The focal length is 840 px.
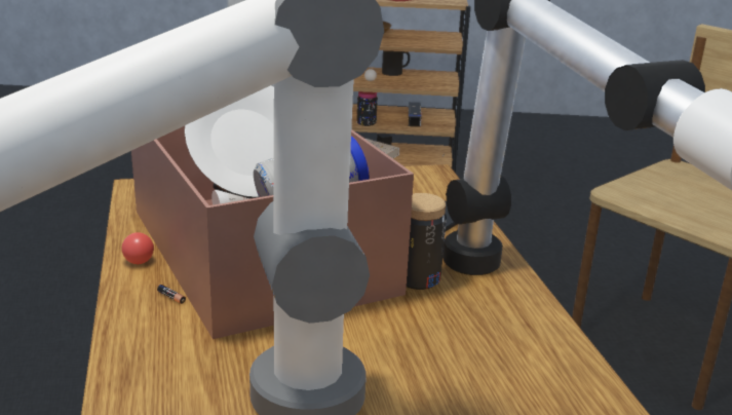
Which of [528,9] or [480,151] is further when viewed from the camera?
[480,151]

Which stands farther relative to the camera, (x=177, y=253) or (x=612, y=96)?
(x=177, y=253)

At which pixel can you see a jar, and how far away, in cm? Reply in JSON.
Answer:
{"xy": [426, 241], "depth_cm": 106.6}

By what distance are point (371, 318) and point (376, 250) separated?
8.5cm

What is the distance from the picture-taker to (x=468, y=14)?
283.8cm

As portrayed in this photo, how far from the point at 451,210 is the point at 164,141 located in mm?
445

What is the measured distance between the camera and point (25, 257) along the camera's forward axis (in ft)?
8.889

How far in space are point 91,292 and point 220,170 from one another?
63.55 inches

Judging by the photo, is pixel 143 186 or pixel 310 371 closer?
pixel 310 371

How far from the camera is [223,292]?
37.72 inches

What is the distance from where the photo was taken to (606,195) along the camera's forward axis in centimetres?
219.5

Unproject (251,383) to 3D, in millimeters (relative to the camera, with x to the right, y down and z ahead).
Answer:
(-118, 181, 857)

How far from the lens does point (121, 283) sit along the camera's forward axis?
108.5cm

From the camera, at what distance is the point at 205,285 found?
0.964 m

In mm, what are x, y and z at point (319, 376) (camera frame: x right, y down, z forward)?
(-46, 169, 838)

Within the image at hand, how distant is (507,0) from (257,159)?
383mm

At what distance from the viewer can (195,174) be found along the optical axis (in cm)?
129.7

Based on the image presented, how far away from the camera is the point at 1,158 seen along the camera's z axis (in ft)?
1.805

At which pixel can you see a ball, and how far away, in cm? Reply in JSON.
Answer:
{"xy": [138, 248], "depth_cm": 110.8}
